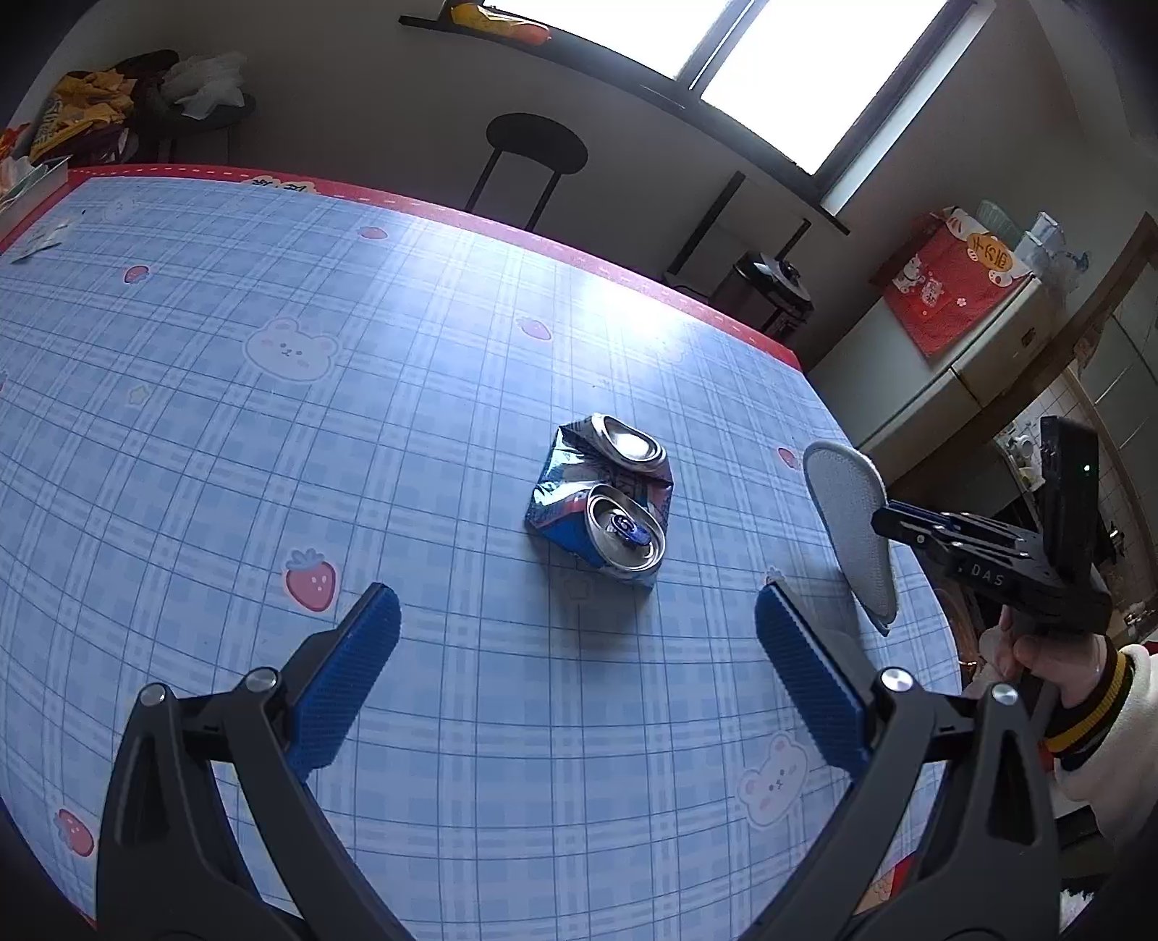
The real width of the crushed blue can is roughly 86mm.
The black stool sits 816mm from the camera.
